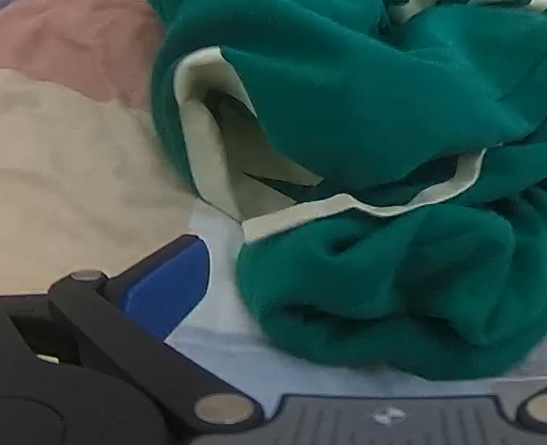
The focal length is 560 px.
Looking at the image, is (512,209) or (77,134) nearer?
(512,209)

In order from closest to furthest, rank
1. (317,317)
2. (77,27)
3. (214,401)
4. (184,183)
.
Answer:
(214,401), (317,317), (184,183), (77,27)

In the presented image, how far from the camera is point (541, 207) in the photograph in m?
0.332

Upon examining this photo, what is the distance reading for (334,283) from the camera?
0.275 m

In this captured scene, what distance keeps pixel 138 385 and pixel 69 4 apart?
0.532 meters

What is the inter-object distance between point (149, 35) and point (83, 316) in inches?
17.99

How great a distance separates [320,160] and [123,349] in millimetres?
237

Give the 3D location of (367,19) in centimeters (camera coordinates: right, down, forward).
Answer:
(6.1, -13.4, 36.2)

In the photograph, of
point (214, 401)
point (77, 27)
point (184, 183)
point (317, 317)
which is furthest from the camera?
point (77, 27)

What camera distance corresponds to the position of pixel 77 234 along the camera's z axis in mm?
330

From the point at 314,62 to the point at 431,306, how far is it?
14.5 centimetres

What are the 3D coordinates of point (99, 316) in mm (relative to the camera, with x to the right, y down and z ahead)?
(-29, 16, 92)

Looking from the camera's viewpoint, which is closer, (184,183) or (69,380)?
(69,380)

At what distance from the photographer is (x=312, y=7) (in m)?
0.335

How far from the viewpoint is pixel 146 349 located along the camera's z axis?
0.083m

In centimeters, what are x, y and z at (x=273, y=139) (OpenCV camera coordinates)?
(0.0, -4.5, 31.3)

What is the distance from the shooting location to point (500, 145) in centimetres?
32.6

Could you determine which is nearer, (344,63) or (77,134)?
(344,63)

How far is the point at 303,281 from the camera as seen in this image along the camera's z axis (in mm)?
277

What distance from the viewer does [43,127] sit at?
1.279ft

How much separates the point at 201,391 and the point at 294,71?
0.252m

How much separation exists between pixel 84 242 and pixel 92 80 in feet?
0.553

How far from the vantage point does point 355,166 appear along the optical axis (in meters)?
0.306
